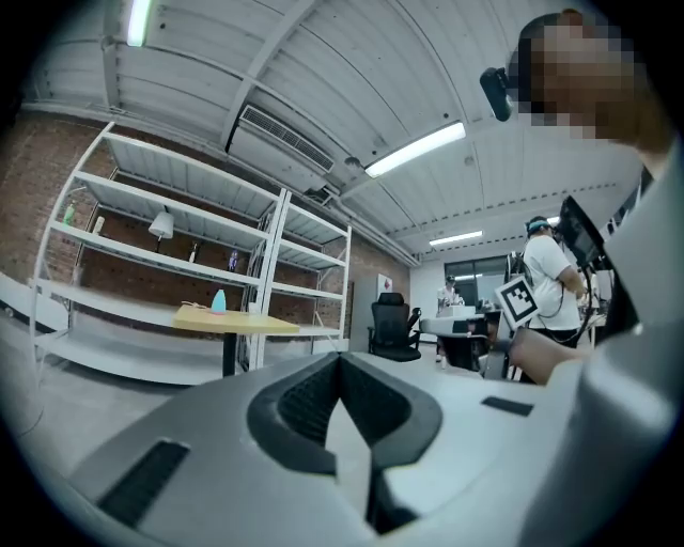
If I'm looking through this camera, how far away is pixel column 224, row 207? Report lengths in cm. Close to 155.9 cm.
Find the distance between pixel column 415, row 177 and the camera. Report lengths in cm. 214.0 cm, roughly.
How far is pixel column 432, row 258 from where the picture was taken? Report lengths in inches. Maybe 187.0 in.
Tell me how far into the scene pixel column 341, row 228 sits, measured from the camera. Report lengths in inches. About 119.8 in from the camera.
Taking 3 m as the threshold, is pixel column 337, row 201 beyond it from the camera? no
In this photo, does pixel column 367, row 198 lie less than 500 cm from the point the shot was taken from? yes
